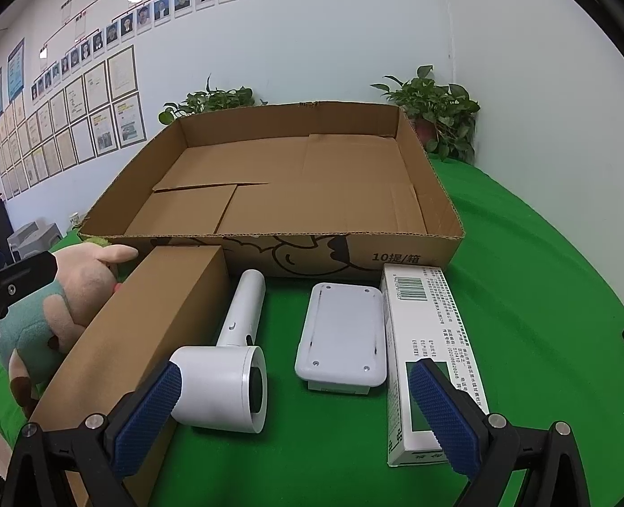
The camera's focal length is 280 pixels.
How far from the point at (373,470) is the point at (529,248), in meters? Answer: roughly 0.428 meters
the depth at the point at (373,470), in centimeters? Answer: roughly 13.6 centimeters
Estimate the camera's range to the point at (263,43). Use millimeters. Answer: roughly 1005 millimeters
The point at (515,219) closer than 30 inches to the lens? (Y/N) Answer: Y
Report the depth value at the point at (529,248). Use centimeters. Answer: roughly 36.4 centimeters
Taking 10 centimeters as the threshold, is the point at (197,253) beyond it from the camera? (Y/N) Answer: Y
